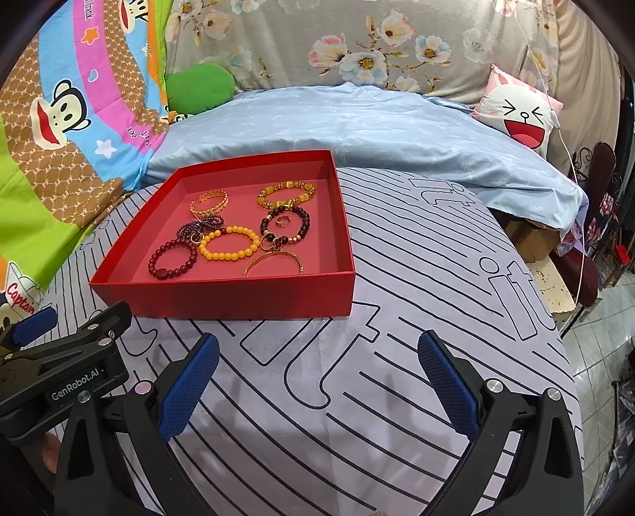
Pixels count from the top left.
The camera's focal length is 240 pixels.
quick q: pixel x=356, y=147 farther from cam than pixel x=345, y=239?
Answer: Yes.
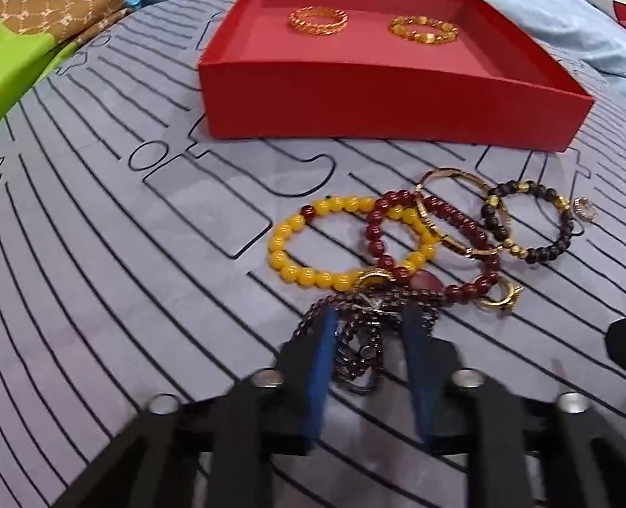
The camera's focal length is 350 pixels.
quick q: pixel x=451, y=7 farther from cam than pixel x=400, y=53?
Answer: Yes.
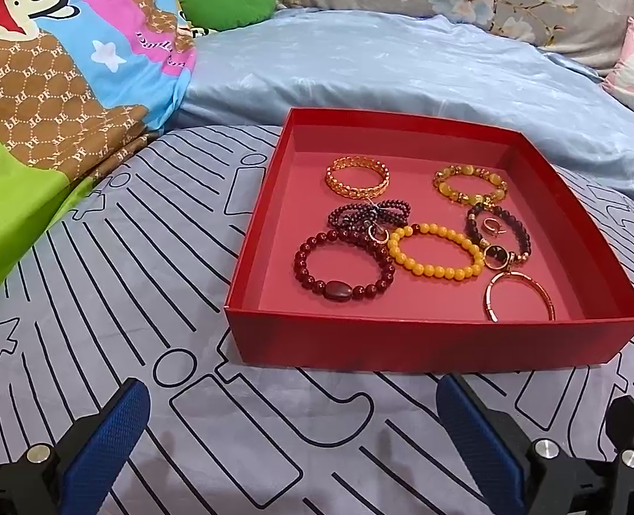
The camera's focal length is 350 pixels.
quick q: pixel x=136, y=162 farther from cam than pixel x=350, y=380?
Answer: Yes.
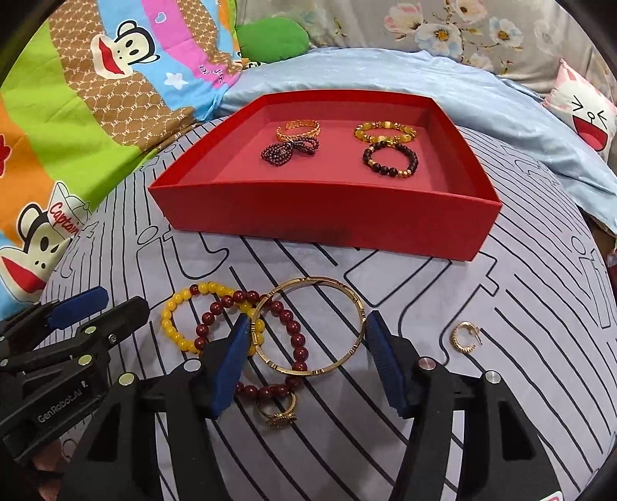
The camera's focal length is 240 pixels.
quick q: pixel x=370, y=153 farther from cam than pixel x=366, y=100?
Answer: No.
